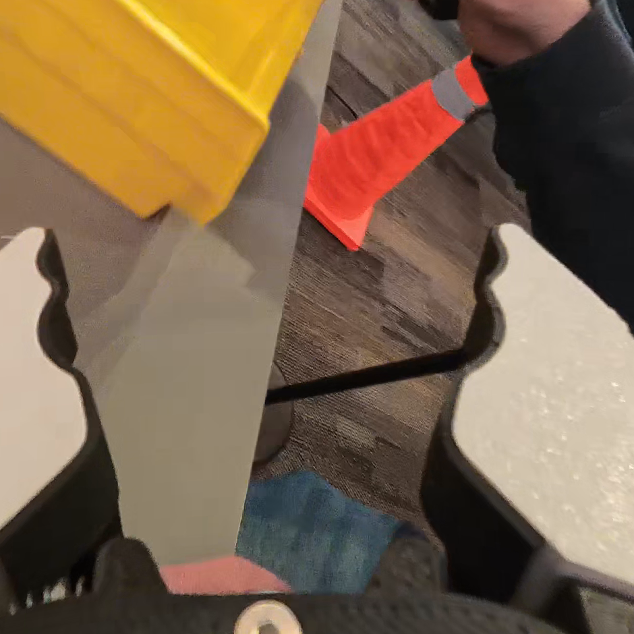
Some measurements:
Figure out the depth difference between point (546, 313) and the closer point (71, 496)
=> Roughly 2.9 cm.
i need the depth for point (32, 496)
=> Roughly 6.5 cm.
Please identify which of point (454, 633) and point (438, 210) is nearest the camera.
=> Point (454, 633).
How far does the camera sit from point (500, 295)?
=> Roughly 10.1 cm.
Quick one: depth of point (219, 11)?
=> Roughly 33.4 cm.
